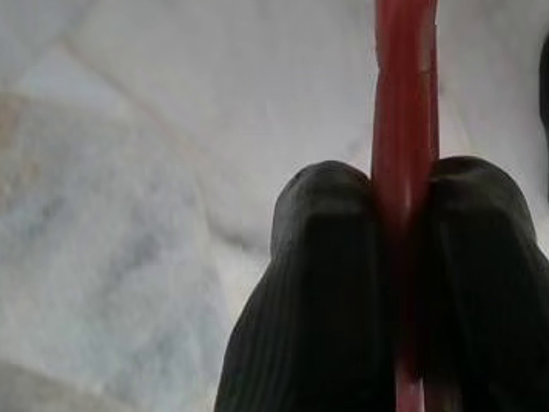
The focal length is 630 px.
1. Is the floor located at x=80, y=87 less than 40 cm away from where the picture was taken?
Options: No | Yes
No
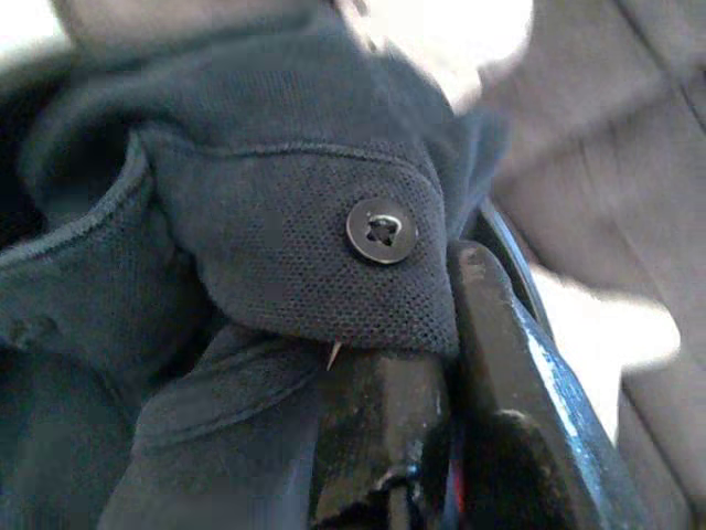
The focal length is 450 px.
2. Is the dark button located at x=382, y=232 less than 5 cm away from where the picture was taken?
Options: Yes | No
No
